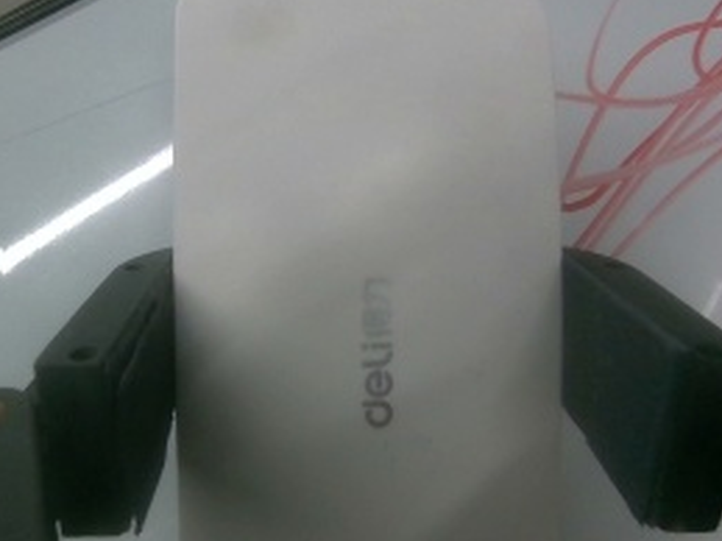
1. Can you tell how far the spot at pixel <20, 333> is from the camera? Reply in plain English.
0.113 meters from the camera.
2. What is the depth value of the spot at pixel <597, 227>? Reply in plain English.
Its depth is about 0.136 meters.
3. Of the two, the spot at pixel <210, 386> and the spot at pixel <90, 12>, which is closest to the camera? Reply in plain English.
Closer: the spot at pixel <210, 386>
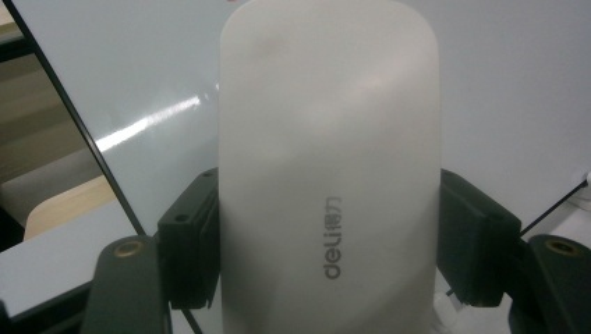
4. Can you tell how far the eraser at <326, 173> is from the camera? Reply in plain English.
0.082 meters from the camera.
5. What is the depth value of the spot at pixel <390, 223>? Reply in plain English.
Its depth is about 0.085 meters.
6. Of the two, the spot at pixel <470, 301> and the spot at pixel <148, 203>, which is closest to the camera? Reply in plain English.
Closer: the spot at pixel <470, 301>
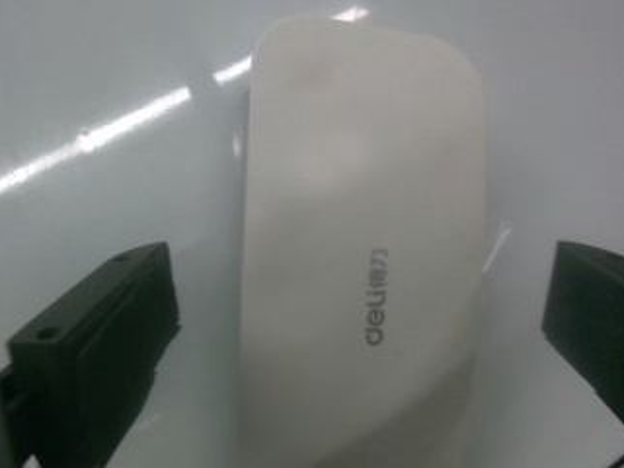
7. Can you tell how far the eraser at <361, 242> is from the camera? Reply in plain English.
0.099 meters from the camera.
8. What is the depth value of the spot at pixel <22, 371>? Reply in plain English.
Its depth is about 0.059 meters.
